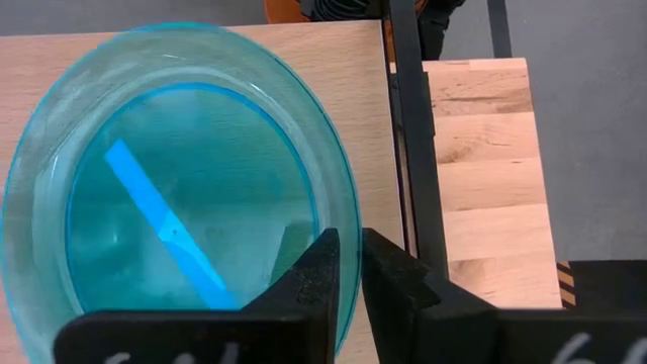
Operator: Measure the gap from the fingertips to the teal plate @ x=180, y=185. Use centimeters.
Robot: 8.6 cm
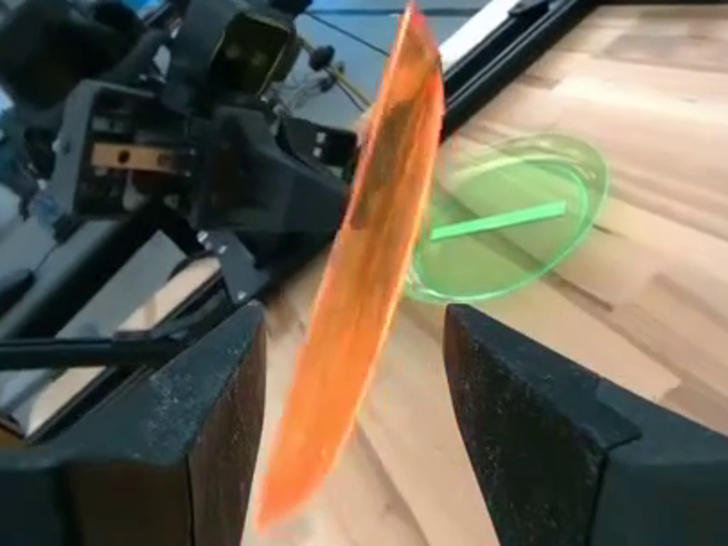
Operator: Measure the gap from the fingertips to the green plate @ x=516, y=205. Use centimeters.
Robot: 32.5 cm
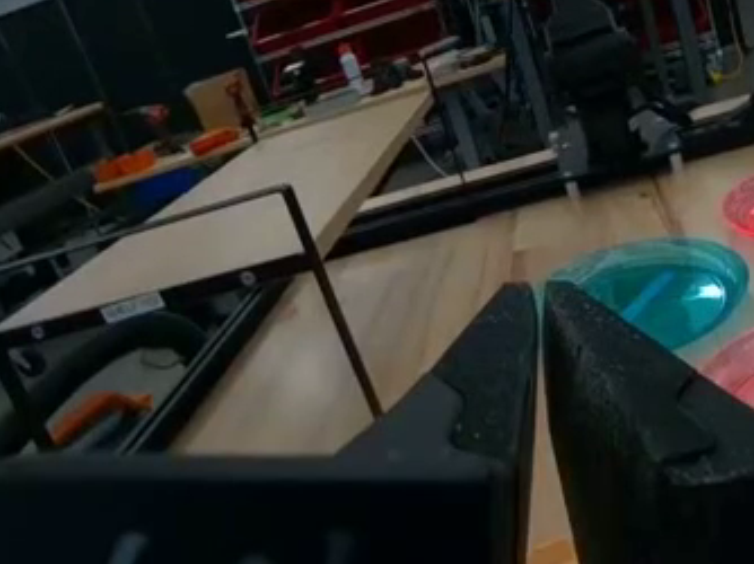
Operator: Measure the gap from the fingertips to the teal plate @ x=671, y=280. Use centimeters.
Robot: 43.0 cm
